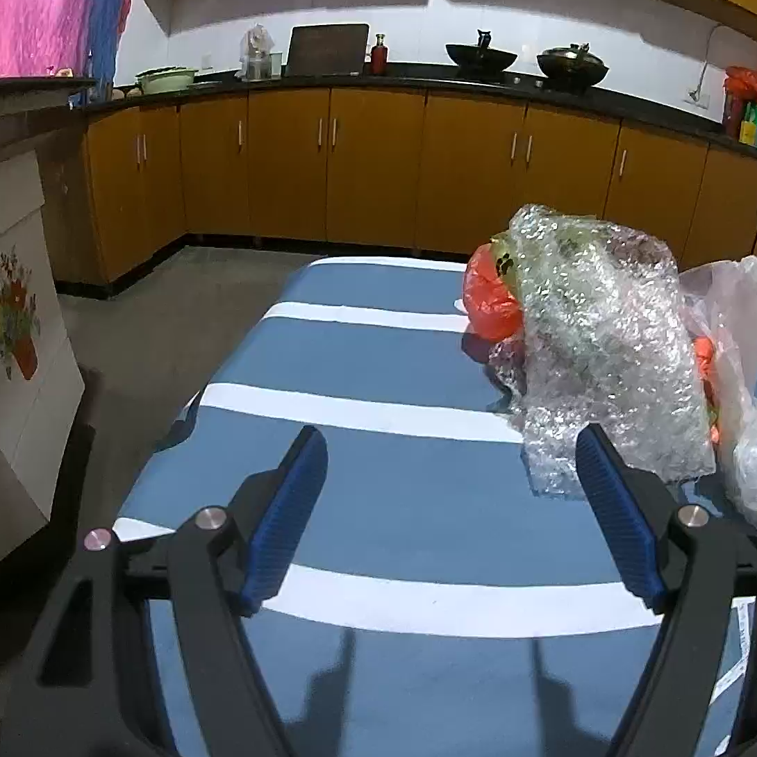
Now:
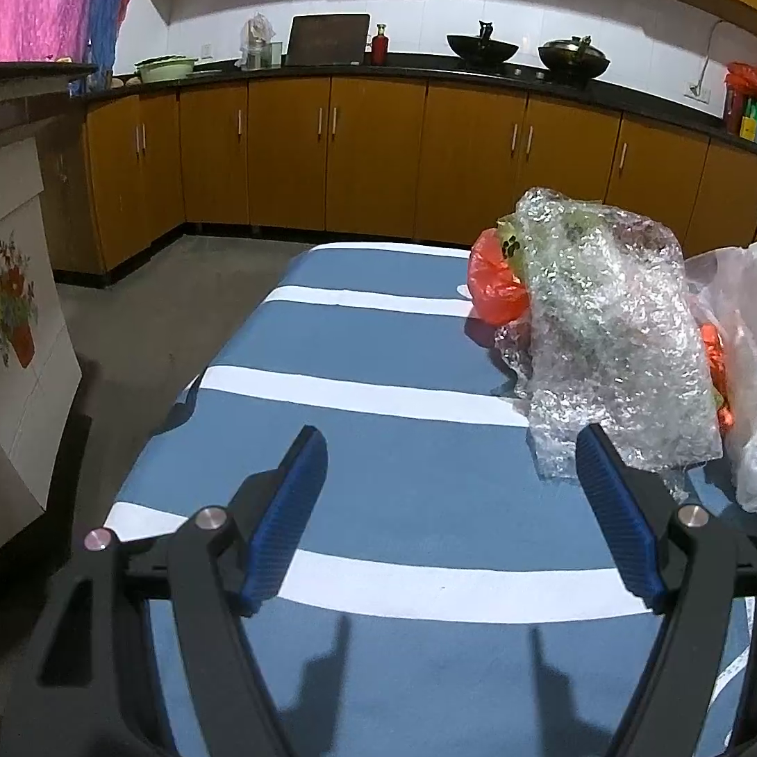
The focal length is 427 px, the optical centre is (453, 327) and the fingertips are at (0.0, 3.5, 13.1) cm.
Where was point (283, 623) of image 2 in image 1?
[288, 637]
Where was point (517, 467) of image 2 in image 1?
[511, 483]
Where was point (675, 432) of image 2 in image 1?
[668, 447]
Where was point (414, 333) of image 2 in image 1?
[410, 349]
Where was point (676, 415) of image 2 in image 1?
[669, 430]
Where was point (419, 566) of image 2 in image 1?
[418, 581]
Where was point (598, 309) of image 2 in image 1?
[591, 326]
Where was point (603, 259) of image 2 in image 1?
[596, 275]
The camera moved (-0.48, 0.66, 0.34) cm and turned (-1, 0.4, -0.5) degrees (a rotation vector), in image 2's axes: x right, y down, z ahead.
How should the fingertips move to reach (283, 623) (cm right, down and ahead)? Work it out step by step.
Same point in image 1: (288, 637)
Lens distortion: too large to triangulate
Estimated depth ≈ 13.9 cm
Right of the camera ≈ -7.3 cm
Down from the camera ≈ 12.7 cm
From the fingertips = (right, down, depth) - fingertips = (-7.3, 12.7, 13.9) - (0.0, 3.5, 13.1) = (-7.3, 9.2, 0.8) cm
Between the fingers? no
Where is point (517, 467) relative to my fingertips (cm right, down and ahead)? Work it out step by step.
Same point in image 1: (511, 483)
Lens distortion: too large to triangulate
Estimated depth ≈ 23.7 cm
Right of the camera ≈ 3.7 cm
Down from the camera ≈ 8.2 cm
From the fingertips = (right, down, depth) - fingertips = (3.7, 8.2, 23.7) - (0.0, 3.5, 13.1) = (3.7, 4.7, 10.6) cm
Between the fingers? no
